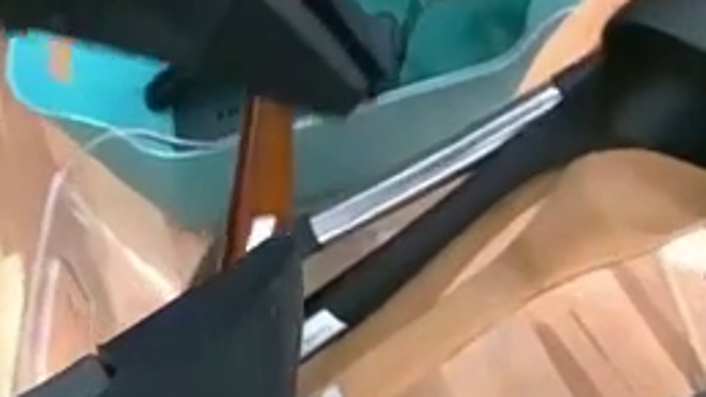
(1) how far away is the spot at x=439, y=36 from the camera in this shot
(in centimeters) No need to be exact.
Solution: 45 cm
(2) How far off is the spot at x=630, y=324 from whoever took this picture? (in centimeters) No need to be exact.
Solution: 38 cm
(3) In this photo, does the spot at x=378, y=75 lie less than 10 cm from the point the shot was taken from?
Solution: no
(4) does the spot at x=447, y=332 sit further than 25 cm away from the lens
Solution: yes
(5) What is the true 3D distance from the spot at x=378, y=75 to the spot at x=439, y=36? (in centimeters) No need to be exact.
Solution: 24 cm
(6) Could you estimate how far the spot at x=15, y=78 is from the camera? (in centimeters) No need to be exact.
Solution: 40 cm
